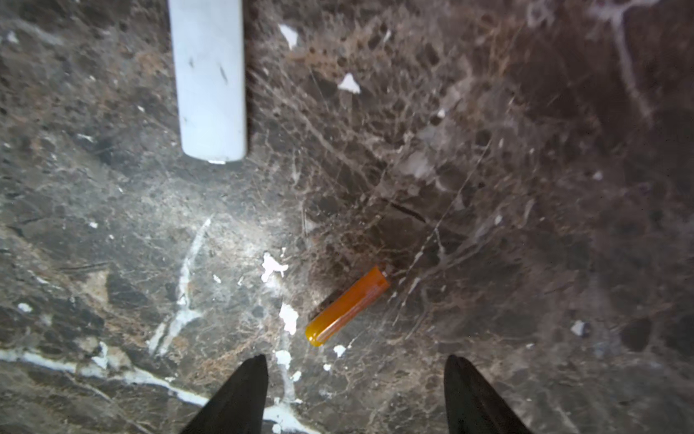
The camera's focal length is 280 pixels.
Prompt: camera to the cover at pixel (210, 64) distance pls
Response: 10.4 cm.

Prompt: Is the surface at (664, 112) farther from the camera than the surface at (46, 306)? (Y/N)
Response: N.

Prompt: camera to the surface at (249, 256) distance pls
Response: 12.7 cm.

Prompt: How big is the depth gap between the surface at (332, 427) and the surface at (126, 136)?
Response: 2.9 cm.

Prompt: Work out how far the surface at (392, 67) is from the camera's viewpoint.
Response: 10.9 cm.

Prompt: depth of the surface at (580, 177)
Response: 11.8 cm.

